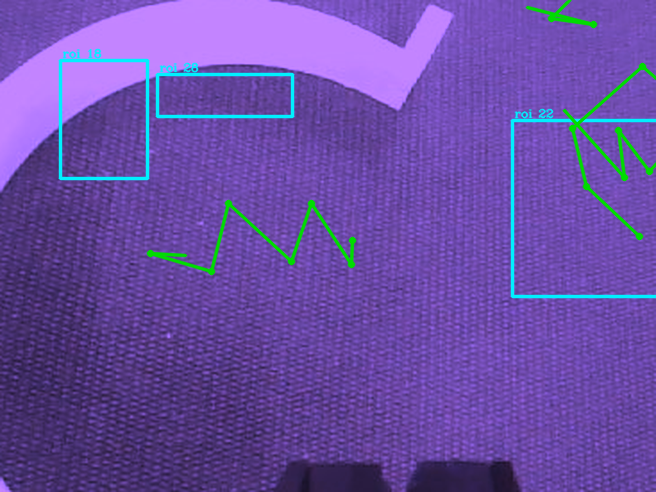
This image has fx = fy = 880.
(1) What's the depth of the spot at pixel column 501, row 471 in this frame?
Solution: 10.0 cm
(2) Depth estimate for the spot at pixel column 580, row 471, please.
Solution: 23.1 cm
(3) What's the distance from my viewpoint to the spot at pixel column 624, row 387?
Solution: 24.1 cm
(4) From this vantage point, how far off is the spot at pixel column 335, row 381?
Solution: 22.7 cm
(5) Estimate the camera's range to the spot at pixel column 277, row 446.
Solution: 22.0 cm
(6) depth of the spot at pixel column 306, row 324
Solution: 23.1 cm
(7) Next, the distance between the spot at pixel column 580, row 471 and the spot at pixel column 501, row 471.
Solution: 14.2 cm
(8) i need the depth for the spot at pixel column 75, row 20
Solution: 24.7 cm
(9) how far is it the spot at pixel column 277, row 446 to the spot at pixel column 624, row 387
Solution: 9.8 cm
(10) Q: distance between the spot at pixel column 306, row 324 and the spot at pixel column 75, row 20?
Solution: 10.4 cm
